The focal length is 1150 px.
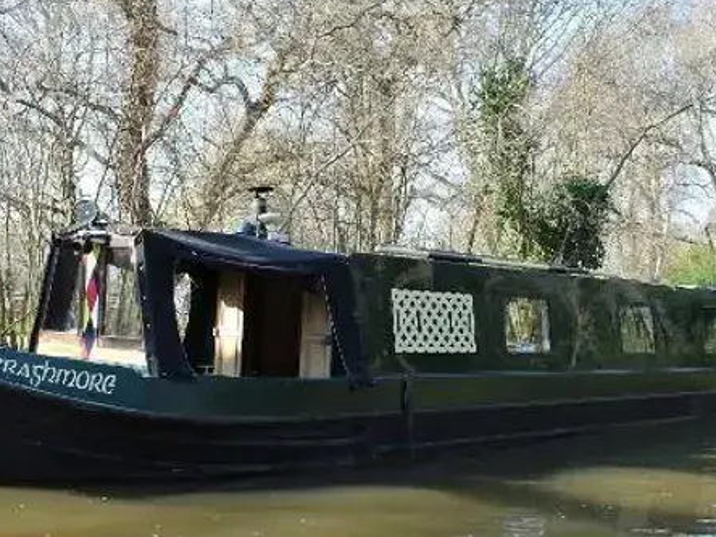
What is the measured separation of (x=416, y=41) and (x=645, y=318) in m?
5.19

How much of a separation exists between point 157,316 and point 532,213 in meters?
12.6

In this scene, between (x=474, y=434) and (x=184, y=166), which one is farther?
(x=184, y=166)

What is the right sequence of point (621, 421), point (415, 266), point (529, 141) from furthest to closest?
point (529, 141), point (621, 421), point (415, 266)

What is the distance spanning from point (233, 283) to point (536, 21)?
13633mm

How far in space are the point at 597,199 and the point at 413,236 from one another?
3.55 meters

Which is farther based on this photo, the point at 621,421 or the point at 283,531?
the point at 621,421

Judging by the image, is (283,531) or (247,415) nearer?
(283,531)

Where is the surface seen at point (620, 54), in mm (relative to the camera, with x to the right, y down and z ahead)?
(5044, -4125, 22325)

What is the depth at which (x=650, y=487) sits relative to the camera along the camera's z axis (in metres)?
9.25

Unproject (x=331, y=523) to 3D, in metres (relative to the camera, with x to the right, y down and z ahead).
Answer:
(-0.17, 1.65, 7.38)

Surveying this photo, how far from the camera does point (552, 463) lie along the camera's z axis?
1025 cm

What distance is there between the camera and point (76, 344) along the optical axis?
904cm

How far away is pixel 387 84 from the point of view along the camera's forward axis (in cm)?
1636

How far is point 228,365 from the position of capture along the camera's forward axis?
934 cm

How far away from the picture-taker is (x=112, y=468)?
8.10 metres

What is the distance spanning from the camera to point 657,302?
13174 millimetres

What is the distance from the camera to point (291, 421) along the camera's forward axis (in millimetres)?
8642

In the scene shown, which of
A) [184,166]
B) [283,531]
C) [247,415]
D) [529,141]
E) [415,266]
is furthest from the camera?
[529,141]

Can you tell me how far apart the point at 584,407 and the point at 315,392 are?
4049 millimetres

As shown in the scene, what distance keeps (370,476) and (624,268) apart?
23.3m

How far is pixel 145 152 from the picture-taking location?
1362cm

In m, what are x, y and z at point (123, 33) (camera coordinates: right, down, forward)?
(-2.67, -2.68, 13.16)
